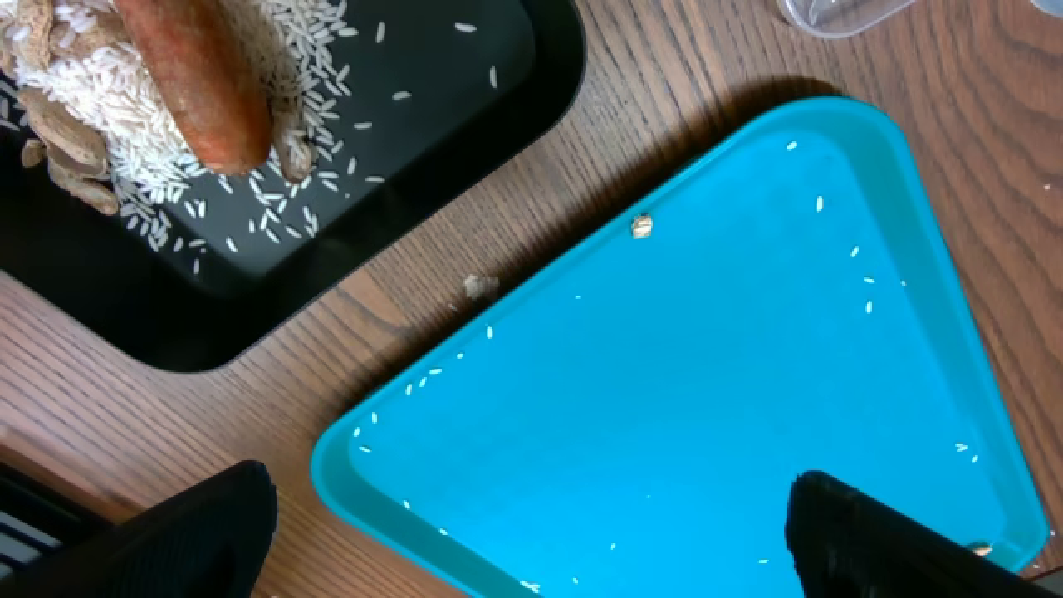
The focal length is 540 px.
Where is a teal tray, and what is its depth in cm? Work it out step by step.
Pixel: (570, 462)
Endpoints: (370, 534), (968, 313)
Size in pixels = √((968 − 370)² + (534 − 313)²) = 638 px
Actual size ≈ 31.4 cm
Distance from the camera = focal length × actual size ÷ size in pixels = 540 × 31.4 ÷ 638 = 26.6 cm
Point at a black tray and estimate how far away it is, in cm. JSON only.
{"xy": [178, 318], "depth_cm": 20.6}
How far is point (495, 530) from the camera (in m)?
0.313
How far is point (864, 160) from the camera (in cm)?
21.4
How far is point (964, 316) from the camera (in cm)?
25.2
